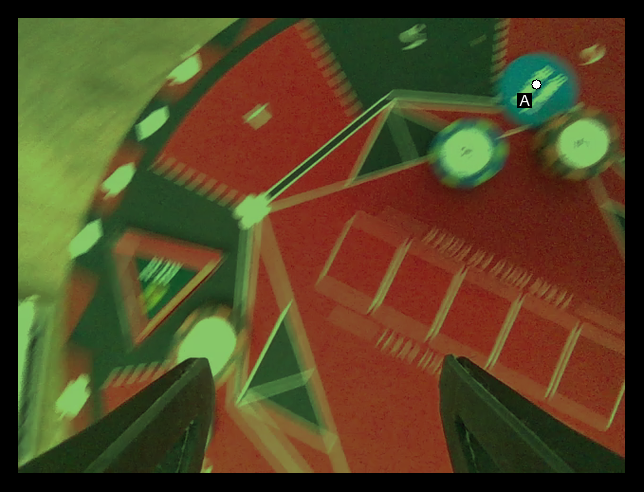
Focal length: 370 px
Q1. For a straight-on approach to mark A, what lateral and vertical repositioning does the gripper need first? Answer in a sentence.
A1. The in-plane displacement between the gripper axis and mark A amounts to 13.3 centimetres to the right and 6.6 centimetres up.

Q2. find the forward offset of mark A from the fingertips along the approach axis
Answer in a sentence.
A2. The approach depth from the fingertips to mark A is about 18.3 centimetres.

